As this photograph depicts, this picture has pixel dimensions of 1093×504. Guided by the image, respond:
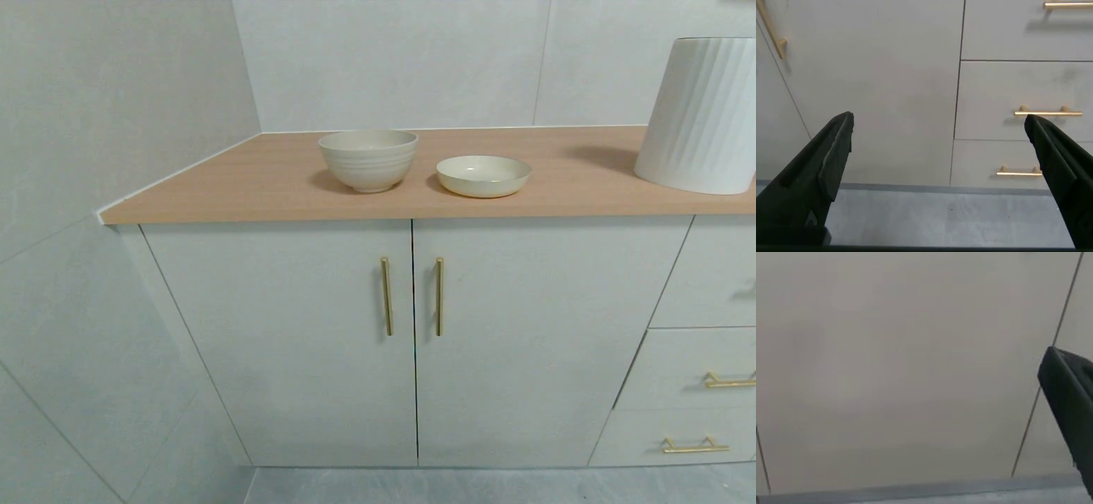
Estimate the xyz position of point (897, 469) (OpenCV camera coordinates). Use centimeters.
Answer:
(-4.5, 14.4, 74.3)

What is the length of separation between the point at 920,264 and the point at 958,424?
27.1cm

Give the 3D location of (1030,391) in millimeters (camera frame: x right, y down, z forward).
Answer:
(144, 20, 692)

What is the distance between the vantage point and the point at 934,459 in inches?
29.36

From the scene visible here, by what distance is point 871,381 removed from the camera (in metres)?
0.613

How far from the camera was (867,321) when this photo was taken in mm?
553

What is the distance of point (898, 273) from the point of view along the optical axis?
52.4 cm

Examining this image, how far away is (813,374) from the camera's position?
0.584 m

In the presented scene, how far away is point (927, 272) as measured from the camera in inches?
20.93

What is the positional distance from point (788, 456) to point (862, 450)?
112 millimetres

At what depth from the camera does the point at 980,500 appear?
2.860 feet

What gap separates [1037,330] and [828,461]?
0.348 metres

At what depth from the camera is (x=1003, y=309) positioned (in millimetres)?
589

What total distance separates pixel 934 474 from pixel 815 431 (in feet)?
0.733

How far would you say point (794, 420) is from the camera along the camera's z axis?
2.048ft

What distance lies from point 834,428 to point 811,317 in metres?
0.190

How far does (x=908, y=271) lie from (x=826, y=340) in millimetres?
126

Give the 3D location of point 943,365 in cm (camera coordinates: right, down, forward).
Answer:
(2.1, -1.6, 62.4)
